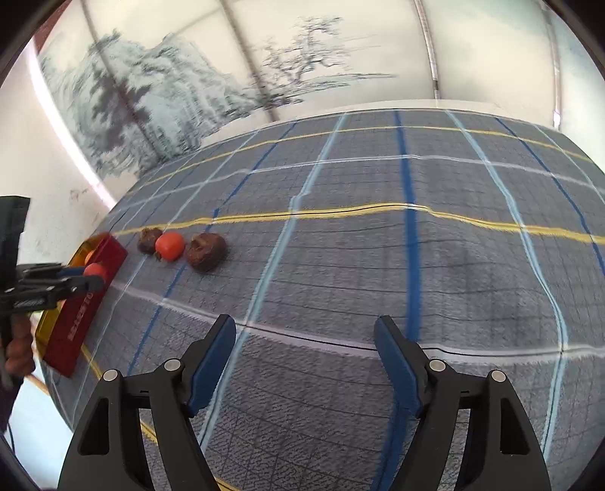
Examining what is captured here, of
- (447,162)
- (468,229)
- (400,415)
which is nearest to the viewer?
(400,415)

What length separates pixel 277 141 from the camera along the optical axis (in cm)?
38.7

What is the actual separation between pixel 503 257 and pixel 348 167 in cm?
18.6

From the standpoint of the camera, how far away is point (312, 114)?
463 millimetres

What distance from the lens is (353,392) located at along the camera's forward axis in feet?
0.335

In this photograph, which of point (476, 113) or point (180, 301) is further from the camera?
point (476, 113)

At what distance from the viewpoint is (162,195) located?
42.0 cm

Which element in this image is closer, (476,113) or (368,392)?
(368,392)

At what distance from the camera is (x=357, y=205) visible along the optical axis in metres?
0.197

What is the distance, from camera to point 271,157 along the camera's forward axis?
0.336m

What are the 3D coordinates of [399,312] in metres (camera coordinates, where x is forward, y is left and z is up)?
(0.124, -0.056, -0.033)

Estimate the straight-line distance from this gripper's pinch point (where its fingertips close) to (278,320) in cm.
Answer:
2.4

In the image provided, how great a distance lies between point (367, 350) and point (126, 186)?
4.039 feet

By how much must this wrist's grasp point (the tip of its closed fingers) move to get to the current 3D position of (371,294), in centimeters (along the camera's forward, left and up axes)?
(0.9, -4.1, 1.3)

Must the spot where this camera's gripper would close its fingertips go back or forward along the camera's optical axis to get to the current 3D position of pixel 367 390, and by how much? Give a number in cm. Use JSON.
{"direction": "back", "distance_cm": 2.9}

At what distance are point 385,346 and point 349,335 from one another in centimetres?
3.5

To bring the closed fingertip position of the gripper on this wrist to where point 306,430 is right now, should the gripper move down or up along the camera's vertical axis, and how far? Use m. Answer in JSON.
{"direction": "down", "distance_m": 0.053}

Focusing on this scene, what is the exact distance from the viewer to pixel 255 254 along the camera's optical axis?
0.195m

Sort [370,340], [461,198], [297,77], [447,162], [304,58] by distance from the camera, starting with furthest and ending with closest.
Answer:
[297,77] → [304,58] → [447,162] → [461,198] → [370,340]

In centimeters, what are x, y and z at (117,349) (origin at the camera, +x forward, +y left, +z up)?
(16.8, 19.1, -9.6)

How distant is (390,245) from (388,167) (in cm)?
11.4

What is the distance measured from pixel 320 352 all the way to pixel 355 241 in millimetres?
85

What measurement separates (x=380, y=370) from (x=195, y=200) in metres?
0.330

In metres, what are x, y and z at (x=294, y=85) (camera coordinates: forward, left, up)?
(0.537, 0.024, 0.486)

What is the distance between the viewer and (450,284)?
122 mm

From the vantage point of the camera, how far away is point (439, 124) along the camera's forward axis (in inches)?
10.87

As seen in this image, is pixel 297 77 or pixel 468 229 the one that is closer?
pixel 468 229
